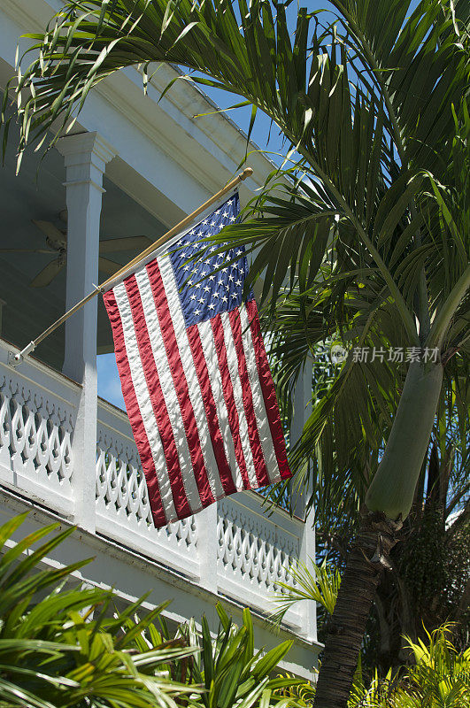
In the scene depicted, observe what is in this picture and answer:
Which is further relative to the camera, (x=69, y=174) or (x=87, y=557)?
(x=69, y=174)

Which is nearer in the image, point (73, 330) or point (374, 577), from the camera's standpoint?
point (374, 577)

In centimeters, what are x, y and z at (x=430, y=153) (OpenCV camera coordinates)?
(131, -134, 1268)

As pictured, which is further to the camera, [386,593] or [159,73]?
[386,593]

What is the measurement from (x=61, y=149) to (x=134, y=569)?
13.6 feet

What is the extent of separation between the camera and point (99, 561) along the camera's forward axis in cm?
1480

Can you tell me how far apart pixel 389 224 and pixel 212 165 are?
28.6 feet

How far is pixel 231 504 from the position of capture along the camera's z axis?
19047 mm

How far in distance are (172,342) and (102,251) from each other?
7.88 meters

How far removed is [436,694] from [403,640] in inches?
534

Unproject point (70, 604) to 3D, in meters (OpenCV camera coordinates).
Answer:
(-0.63, 0.95, 7.23)

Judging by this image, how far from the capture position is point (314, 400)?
26.8m

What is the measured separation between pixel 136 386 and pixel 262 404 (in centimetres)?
95

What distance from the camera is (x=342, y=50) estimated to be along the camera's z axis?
38.7ft

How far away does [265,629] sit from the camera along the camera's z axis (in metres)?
19.4

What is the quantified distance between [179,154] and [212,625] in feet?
17.0

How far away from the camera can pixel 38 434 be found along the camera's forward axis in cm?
1434

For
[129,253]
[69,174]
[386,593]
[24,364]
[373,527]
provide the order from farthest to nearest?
[386,593] > [129,253] > [69,174] > [24,364] > [373,527]

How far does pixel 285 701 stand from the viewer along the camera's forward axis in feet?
31.6

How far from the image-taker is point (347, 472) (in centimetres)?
1609

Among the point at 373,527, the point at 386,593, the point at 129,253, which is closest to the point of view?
the point at 373,527

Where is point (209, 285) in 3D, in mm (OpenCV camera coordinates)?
(-196, -523, 14469)

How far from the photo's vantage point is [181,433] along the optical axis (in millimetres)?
13492
